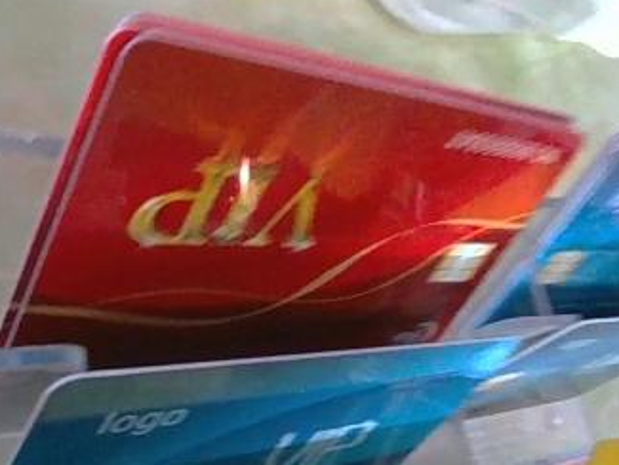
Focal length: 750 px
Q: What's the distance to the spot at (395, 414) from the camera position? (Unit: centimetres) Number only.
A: 12.2
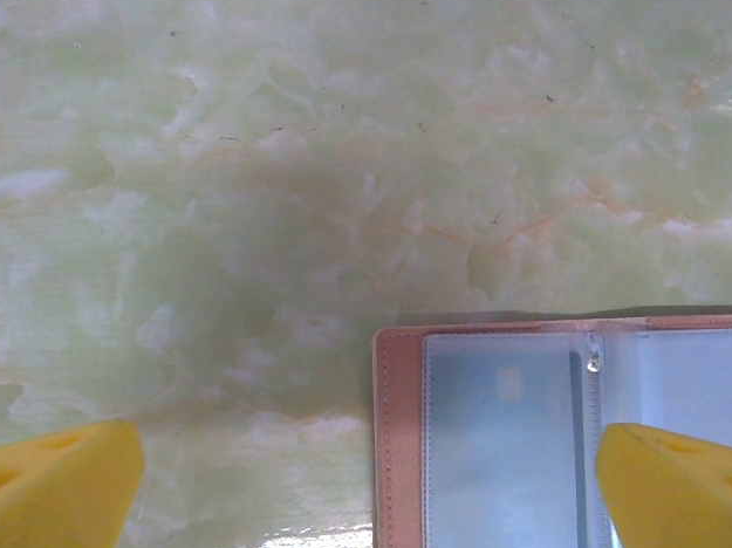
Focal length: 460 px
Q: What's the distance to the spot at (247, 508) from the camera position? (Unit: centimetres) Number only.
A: 14.4
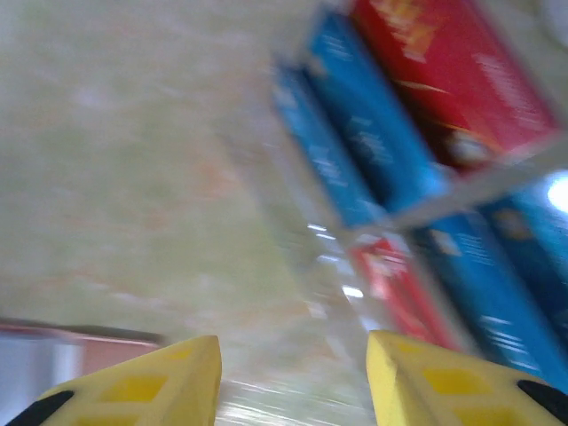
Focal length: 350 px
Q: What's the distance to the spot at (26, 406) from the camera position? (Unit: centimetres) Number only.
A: 24.4
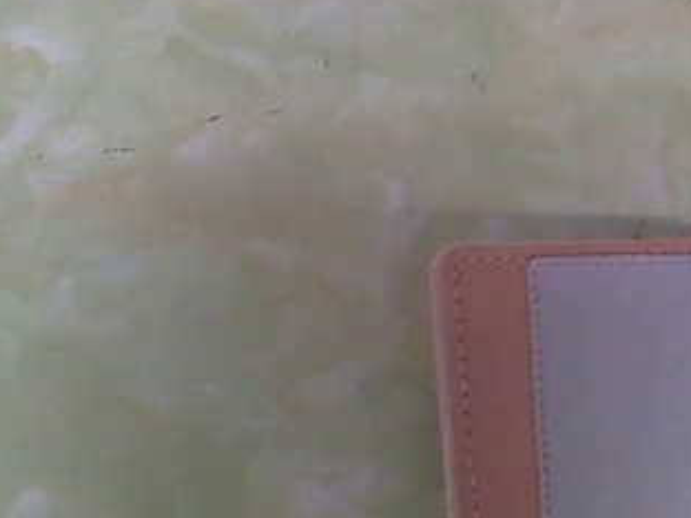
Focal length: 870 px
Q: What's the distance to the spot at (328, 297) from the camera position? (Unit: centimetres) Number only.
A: 15.6
